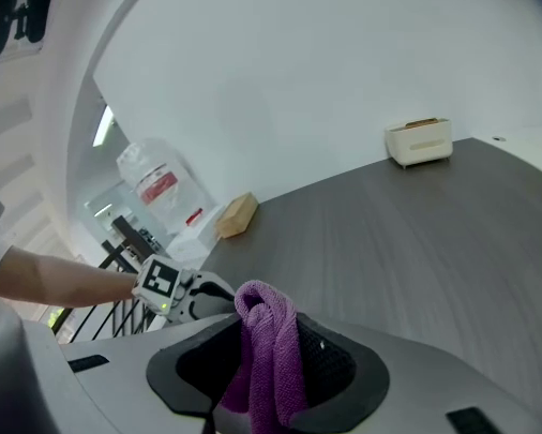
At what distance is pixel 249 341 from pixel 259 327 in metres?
0.013

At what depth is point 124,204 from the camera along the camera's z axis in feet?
10.722

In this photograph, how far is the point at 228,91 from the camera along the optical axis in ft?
1.860

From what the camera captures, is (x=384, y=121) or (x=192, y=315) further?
(x=384, y=121)

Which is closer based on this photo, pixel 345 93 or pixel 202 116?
pixel 345 93

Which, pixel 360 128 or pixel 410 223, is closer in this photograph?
pixel 410 223

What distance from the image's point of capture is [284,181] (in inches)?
28.88

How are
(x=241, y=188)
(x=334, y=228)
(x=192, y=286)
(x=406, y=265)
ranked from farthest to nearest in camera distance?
(x=241, y=188)
(x=334, y=228)
(x=192, y=286)
(x=406, y=265)

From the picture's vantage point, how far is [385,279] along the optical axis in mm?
223

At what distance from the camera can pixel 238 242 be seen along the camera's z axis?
58.7 cm

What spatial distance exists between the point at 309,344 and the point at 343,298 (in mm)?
202

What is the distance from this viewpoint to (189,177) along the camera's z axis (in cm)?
72.6

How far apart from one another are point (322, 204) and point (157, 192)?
65.9 centimetres

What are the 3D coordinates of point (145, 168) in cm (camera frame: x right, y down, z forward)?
(-52.8, -21.6, 57.2)

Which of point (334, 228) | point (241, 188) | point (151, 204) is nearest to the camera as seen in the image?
point (334, 228)

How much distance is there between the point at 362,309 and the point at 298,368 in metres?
0.189

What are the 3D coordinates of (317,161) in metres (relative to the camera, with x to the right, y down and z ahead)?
(0.194, -0.235, 0.653)

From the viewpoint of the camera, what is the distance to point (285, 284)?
320 millimetres

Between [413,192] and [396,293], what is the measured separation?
299mm

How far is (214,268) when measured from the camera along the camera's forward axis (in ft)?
1.685

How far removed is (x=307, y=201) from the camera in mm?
587

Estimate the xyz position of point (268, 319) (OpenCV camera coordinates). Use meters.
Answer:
(-0.001, 0.061, 0.085)

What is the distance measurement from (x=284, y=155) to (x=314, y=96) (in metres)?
0.259
